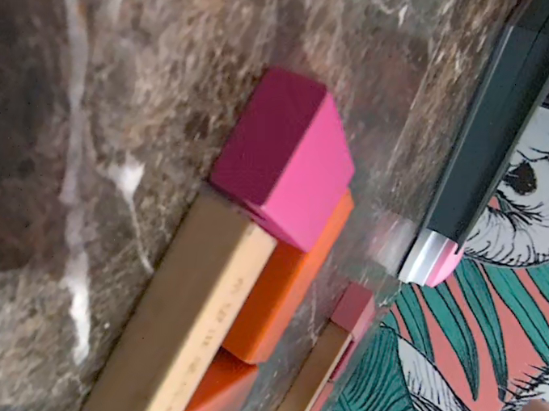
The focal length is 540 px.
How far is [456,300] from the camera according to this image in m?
0.901

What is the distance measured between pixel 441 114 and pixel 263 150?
0.289 metres

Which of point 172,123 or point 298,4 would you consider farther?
point 298,4

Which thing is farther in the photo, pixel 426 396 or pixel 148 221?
pixel 426 396

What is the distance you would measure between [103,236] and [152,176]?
15mm

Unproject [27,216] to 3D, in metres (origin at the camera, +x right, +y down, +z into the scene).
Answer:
(-0.037, 0.002, 0.076)

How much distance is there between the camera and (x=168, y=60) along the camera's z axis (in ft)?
0.304

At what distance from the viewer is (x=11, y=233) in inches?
2.93

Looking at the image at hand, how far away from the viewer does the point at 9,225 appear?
73mm

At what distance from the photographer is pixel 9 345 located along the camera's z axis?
85mm

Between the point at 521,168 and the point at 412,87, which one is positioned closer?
the point at 412,87

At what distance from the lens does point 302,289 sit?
0.644 ft

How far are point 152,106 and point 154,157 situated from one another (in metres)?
0.011

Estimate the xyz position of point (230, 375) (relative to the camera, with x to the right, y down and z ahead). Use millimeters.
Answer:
(-15, 50, 176)

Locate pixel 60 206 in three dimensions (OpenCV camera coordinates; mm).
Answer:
(-34, 0, 82)

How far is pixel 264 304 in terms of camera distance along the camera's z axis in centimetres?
17.8

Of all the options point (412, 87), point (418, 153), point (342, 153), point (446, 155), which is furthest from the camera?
point (446, 155)

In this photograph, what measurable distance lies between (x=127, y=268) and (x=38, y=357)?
26 mm

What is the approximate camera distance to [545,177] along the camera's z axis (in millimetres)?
916

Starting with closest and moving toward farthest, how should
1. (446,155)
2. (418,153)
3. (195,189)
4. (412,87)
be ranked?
(195,189)
(412,87)
(418,153)
(446,155)

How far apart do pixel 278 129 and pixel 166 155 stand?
0.029 m

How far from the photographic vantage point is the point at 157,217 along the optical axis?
0.374ft

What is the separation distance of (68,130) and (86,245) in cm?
2.5
